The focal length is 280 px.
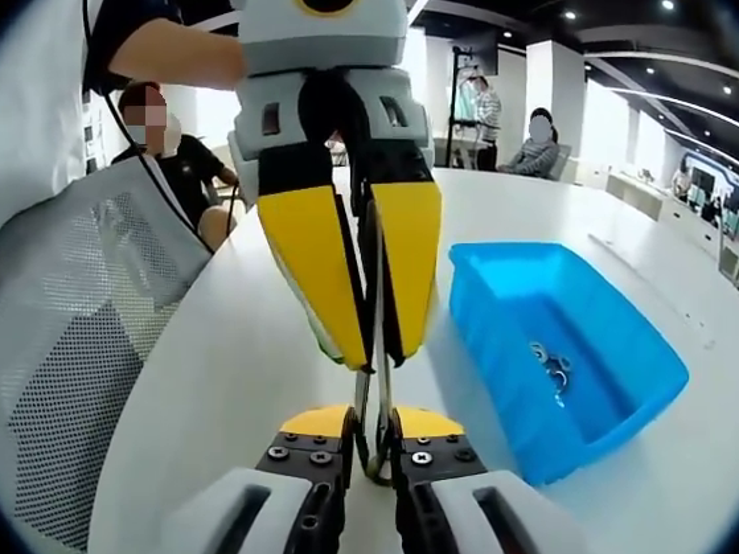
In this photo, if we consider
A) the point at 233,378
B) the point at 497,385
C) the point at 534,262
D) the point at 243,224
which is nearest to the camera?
the point at 497,385

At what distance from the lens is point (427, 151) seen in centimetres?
9.1

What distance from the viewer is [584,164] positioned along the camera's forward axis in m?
2.369

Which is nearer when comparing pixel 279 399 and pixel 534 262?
pixel 279 399

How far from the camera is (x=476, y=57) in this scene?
1.350m

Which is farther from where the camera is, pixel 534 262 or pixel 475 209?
pixel 475 209

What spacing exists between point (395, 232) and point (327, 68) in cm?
9.7

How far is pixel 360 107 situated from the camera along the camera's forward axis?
0.317 feet

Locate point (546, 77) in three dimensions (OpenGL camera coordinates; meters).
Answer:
(2.494, 2.862, -2.592)

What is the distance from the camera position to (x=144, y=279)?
0.212 m

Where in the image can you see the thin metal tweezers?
(384, 384)

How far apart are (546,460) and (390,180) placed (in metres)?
0.129

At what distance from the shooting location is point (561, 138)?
9.736 ft

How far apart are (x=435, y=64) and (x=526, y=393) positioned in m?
4.535

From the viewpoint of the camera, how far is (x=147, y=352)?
0.187 metres

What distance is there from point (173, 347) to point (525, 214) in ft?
1.719

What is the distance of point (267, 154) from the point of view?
7.9 cm

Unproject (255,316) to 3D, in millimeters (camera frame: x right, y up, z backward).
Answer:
(-92, -32, -211)
